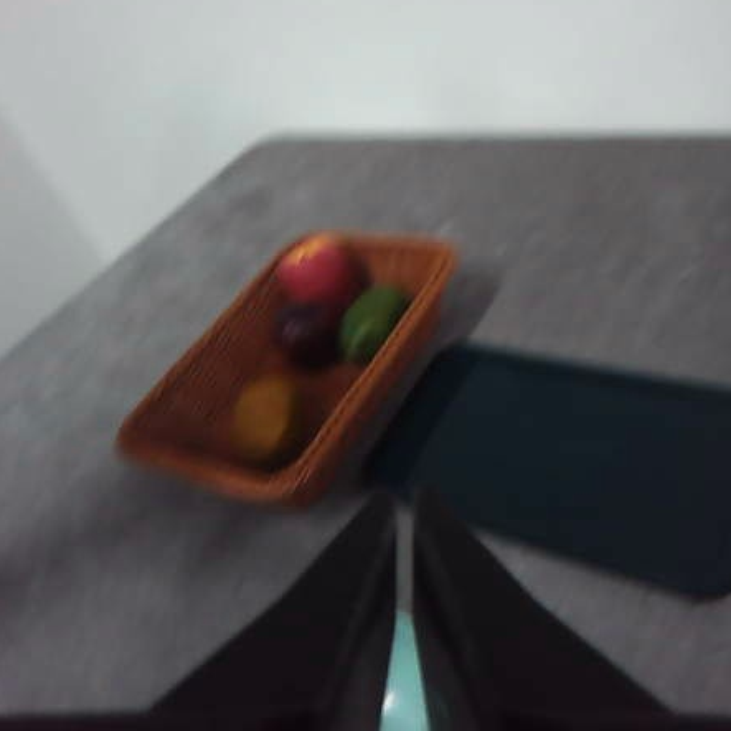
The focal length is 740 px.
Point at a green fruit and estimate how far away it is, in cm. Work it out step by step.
Pixel: (375, 314)
Endpoints: (344, 355), (393, 287)
Span in the image = √((393 - 344)² + (355 - 287)²) = 84 px
True span ≈ 7.1 cm
Distance from the camera = focal length · true span / span in the image = 740 · 7.1 / 84 = 62.5 cm
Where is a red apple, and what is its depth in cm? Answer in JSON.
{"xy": [319, 269], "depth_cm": 66.6}
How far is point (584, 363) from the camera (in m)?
0.586
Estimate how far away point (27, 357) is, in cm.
83.7
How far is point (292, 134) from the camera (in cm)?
108.5
